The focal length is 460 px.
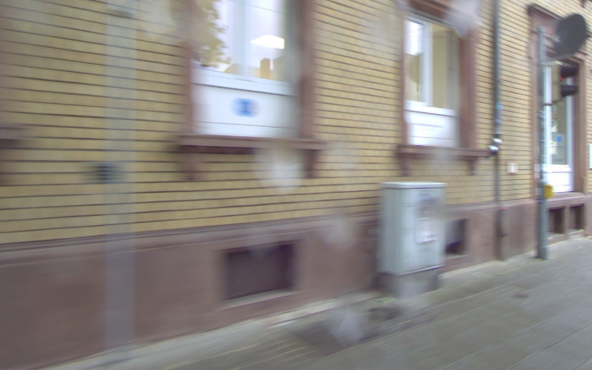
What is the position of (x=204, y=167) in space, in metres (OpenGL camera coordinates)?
(-0.79, 0.15, -4.05)

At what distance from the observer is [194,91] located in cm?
397

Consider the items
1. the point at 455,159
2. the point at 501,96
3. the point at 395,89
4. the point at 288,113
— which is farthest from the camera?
the point at 395,89

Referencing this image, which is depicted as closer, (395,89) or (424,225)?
(424,225)

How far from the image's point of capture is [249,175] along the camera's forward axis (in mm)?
4312

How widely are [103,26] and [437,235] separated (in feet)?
16.1

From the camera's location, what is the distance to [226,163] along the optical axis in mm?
4187

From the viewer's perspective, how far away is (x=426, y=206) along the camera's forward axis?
510 cm

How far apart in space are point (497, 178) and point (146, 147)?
5.32 m

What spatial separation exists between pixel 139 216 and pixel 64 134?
80 cm

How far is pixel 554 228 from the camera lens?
811 centimetres

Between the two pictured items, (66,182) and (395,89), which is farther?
(395,89)

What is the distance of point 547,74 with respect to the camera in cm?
673

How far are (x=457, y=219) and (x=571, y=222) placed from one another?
3.46 meters

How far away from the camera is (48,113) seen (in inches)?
131

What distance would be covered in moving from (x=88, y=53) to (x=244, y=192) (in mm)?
1667

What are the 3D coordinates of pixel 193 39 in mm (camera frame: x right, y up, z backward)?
(-863, 1188, -3913)

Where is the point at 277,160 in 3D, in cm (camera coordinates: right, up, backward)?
(-17, 23, -449)

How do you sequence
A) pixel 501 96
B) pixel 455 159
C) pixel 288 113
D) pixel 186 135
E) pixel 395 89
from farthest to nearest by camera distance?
1. pixel 395 89
2. pixel 501 96
3. pixel 455 159
4. pixel 288 113
5. pixel 186 135

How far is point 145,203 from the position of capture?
377 centimetres

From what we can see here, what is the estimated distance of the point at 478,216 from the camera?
635 centimetres

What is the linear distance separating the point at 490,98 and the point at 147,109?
5.16 m

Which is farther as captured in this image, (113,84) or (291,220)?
(291,220)
